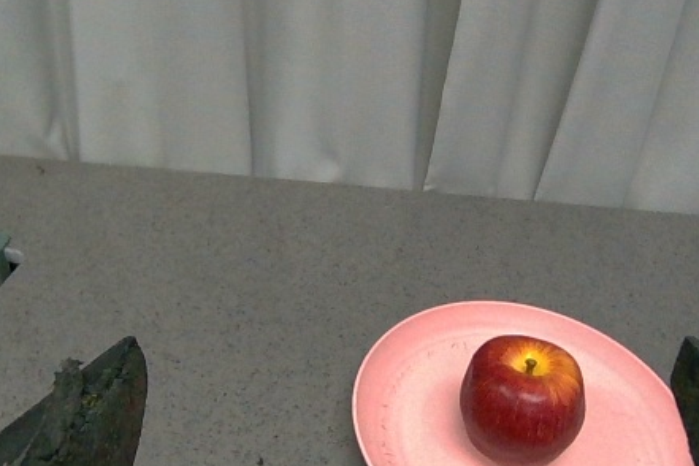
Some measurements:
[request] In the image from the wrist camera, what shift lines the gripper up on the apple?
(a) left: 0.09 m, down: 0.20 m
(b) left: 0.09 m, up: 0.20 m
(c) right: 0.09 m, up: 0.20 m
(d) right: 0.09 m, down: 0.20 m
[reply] d
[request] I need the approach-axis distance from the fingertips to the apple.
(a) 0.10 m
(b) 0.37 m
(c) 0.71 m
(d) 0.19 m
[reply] d
